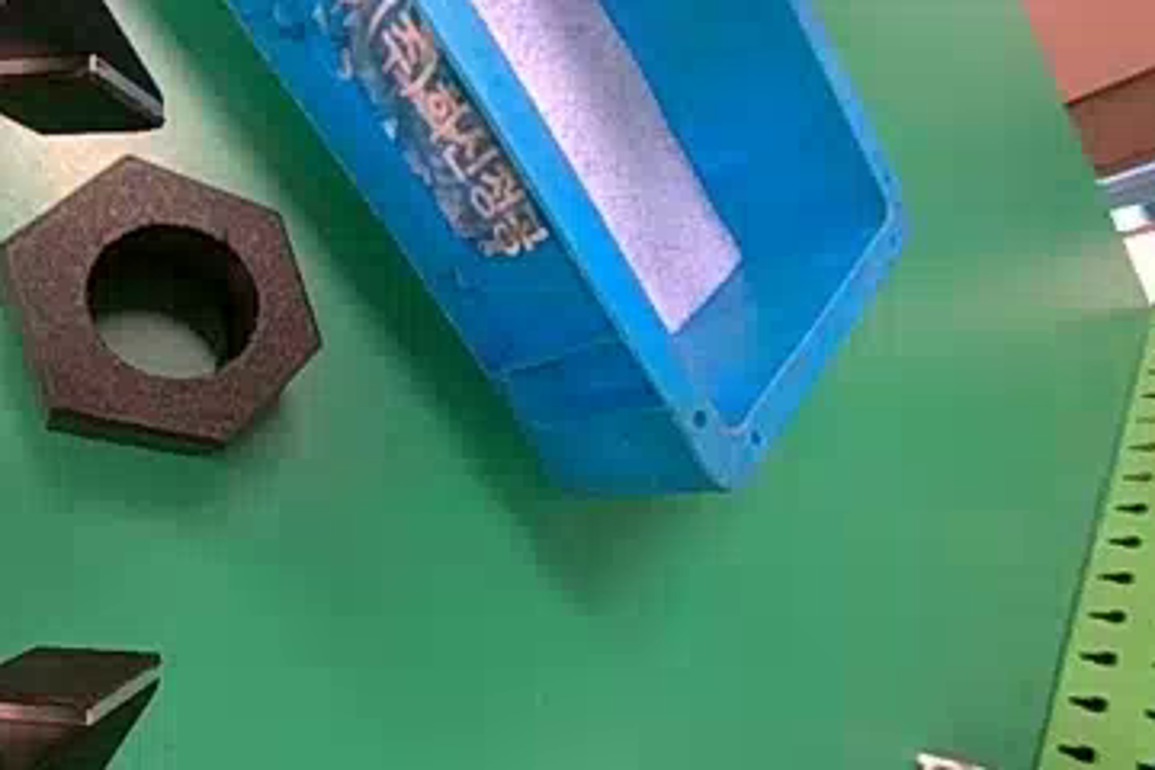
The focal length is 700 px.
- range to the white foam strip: 393 millimetres
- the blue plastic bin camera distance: 407 millimetres
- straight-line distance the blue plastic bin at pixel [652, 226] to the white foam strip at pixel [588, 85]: 88 millimetres
